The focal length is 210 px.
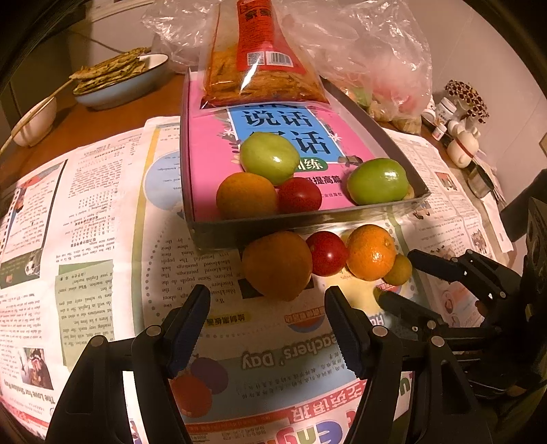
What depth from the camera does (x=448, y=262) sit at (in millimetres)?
134

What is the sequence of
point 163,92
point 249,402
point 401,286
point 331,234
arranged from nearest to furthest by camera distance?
point 249,402
point 331,234
point 401,286
point 163,92

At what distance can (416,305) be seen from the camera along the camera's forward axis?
0.377 ft

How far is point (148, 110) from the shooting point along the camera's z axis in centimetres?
21.9

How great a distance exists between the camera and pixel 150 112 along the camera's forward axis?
8.53 inches

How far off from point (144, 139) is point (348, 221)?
224 mm

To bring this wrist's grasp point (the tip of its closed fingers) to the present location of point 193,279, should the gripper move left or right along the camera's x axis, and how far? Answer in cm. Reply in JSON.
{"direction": "left", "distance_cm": 5.0}

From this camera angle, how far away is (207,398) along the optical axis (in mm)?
94

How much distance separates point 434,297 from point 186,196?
23.6cm

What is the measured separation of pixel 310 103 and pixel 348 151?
0.095 m

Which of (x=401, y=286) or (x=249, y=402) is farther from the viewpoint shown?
(x=401, y=286)

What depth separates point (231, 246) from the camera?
0.141m

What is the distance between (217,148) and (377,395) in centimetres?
20.5

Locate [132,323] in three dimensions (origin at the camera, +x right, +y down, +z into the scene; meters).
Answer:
(-0.089, 0.059, 0.106)

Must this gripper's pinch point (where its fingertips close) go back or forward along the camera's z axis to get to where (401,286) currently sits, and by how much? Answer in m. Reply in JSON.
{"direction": "forward", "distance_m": 0.027}

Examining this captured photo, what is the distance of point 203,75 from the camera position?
0.713 feet

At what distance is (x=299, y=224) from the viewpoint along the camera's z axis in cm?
13.4

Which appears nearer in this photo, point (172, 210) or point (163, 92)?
point (172, 210)

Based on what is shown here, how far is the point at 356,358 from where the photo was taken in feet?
0.216

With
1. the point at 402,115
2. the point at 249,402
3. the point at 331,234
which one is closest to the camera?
the point at 249,402

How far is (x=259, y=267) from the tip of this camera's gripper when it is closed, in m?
0.025

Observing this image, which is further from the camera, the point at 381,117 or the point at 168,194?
the point at 381,117

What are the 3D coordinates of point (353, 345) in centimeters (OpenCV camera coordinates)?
(3.3, 4.4, 7.0)

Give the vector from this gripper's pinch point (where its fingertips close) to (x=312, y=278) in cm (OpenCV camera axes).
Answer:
(3.1, -0.2, 1.6)

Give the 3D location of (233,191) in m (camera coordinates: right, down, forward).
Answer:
(-0.021, -0.025, 0.120)

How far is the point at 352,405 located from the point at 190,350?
0.118 meters

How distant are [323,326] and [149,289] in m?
0.120
